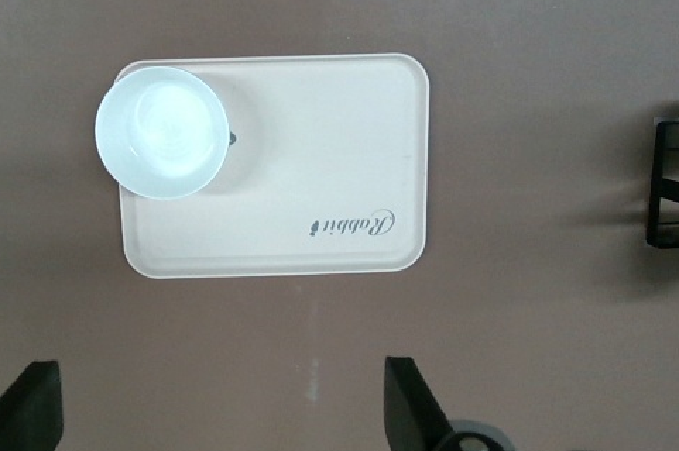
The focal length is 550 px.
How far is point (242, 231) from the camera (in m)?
0.560
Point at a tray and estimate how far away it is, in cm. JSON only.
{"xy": [369, 143], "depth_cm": 54.4}
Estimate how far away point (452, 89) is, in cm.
53.6
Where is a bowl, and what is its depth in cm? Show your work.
Position in the image: (164, 133)
Edges: (162, 66), (162, 199)
Span in pixels = 199 - 66 = 133 px
Physical span ≈ 12.0 cm
Depth = focal length * physical span / span in pixels = 550 * 12.0 / 133 = 49.6 cm
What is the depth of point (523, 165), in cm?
55.0
